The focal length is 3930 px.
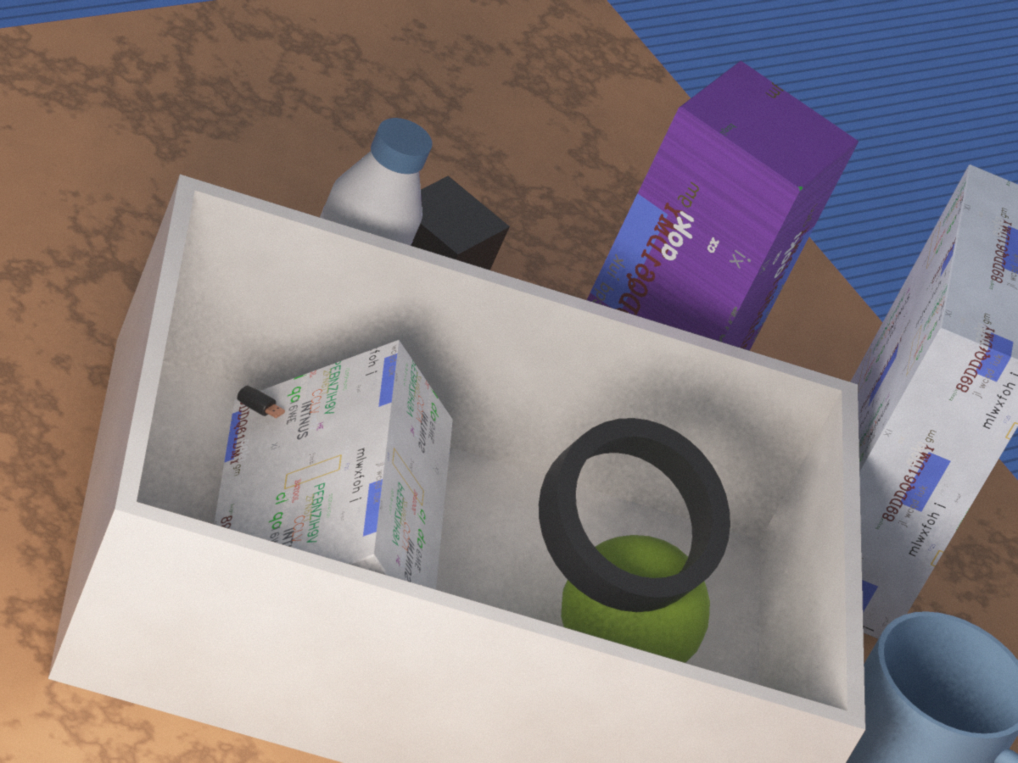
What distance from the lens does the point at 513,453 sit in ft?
7.017

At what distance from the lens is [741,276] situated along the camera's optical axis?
2121 mm

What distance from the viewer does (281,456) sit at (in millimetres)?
1985

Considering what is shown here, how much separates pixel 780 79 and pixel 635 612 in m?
2.227

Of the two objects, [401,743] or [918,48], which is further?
[918,48]

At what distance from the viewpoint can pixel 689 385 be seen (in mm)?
2101

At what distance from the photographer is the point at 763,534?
216.7 centimetres

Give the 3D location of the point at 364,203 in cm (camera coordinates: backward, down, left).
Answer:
(-207.6, -9.4, 7.6)

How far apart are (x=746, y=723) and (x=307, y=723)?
215 millimetres

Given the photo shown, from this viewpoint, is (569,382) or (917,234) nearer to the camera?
(569,382)

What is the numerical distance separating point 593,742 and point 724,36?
2.341 m

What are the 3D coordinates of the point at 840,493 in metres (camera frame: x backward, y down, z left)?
(-2.041, 0.058, -0.172)

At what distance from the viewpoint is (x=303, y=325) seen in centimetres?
208.8

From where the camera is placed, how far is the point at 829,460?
6.825ft

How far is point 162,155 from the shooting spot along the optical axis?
2.242 m

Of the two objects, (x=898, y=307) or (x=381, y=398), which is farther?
(x=898, y=307)

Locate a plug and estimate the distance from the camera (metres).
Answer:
(259, 402), 2.008 metres

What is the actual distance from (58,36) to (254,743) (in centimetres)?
54.0
